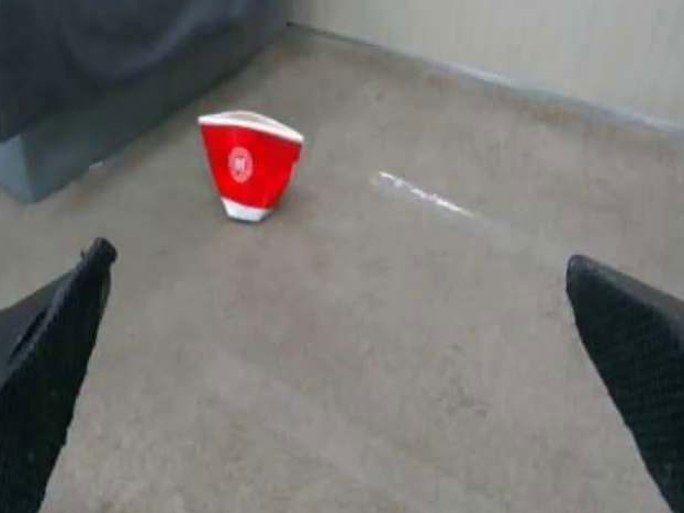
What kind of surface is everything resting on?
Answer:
A plain, worn grayish-brown surface
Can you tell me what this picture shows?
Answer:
A crushed red and white paper cup sits on a dull grayish-brown surface, with dark gripper fingers at the left and right edges and a dark fabric-like item in the upper left corner.
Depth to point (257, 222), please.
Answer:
The distance from the camera to point (257, 222) comes out to 782 millimeters.
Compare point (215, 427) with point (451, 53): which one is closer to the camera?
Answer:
Between point (215, 427) and point (451, 53), the one more in the foreground is point (215, 427).
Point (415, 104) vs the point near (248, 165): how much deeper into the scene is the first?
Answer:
Taking the point near (248, 165) as the reference, point (415, 104) is farther away by 319 millimeters.
